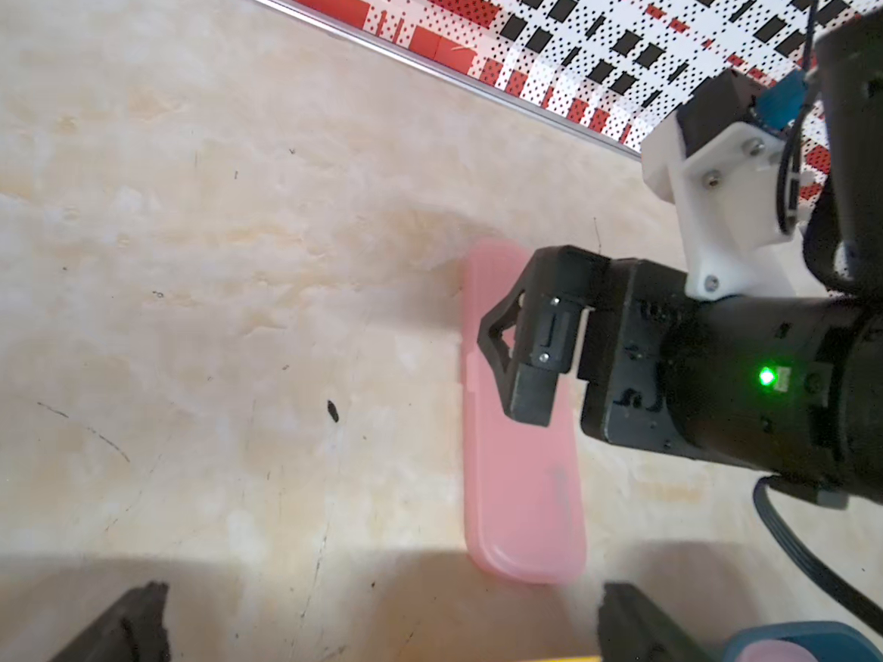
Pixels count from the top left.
[request] Would the gripper still be short of the pink case at (524,488) after advancing 40 cm in the direction it points?
[reply] nope
[request] Is the pink case at (524,488) positioned to the left or right of the gripper in this frame?
[reply] right
